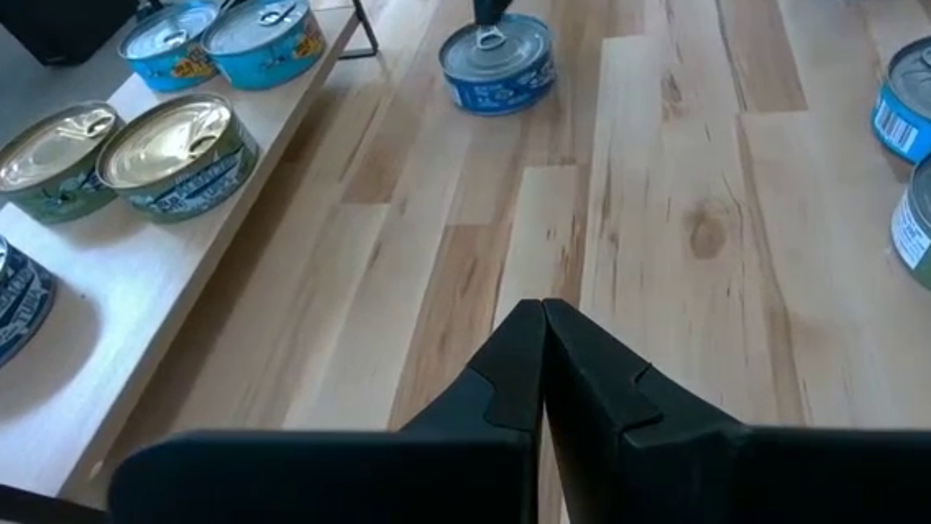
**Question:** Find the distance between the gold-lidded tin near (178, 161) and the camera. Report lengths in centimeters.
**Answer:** 30.8

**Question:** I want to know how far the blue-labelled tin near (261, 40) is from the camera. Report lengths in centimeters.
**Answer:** 38.0

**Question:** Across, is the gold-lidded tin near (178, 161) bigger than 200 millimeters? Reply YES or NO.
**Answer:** NO

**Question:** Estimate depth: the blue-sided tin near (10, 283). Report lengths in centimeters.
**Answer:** 27.7

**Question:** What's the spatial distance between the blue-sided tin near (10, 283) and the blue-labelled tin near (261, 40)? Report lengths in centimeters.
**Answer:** 21.3

